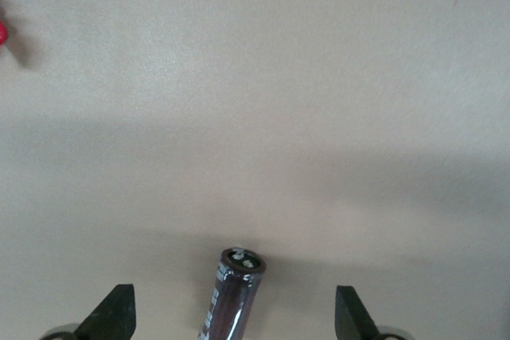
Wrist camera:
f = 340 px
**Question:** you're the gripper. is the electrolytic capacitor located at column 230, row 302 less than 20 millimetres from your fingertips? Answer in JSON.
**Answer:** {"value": false}

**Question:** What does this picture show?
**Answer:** It shows a dark cylindrical object with pale markings at the bottom of the view between two black gripper fingers, with a pale surface behind it and a bit of something red at the upper left edge.

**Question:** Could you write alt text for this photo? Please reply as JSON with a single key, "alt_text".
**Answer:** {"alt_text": "A dark, shiny cylinder with pale markings between two black gripper fingers, above a plain pale surface"}

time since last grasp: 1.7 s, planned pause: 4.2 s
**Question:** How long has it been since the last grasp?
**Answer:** It has been 1.7 s since the last grasp.

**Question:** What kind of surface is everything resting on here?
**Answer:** It is a plain, smooth, pale greyish-beige surface with some soft shadows across it.

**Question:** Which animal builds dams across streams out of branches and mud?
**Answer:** The beaver

